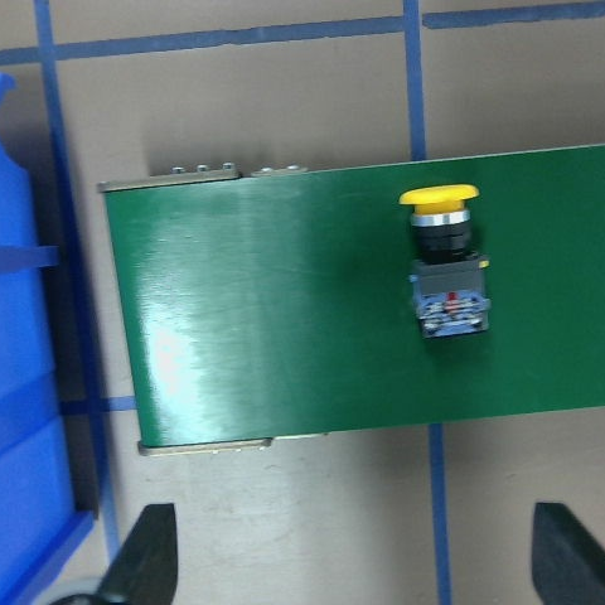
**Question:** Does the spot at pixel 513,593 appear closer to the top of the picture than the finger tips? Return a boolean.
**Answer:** False.

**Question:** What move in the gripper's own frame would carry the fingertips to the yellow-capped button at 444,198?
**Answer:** Move 5.6 centimetres right, 9.7 centimetres up and 16.8 centimetres forward.

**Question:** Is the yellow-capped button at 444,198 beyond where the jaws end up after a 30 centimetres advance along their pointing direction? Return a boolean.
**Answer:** False

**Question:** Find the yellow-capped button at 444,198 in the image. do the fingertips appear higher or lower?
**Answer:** In the image, the fingertips appear lower than the yellow-capped button at 444,198.

